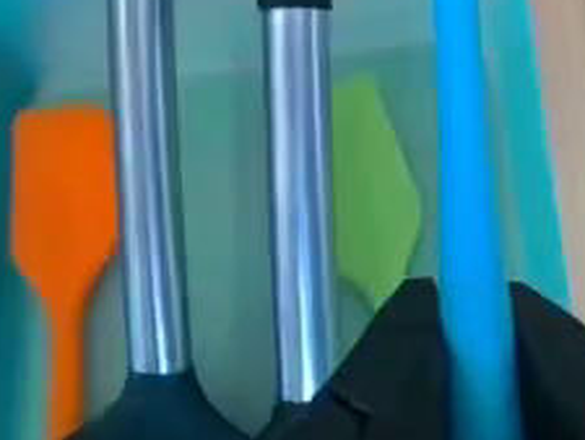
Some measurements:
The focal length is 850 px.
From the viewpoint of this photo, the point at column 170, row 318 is 9.2 inches away.
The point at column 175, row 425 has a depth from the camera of 9.2 inches.
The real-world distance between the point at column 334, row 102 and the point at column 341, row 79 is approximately 0.4 inches.
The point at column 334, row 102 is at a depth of 10.7 inches.
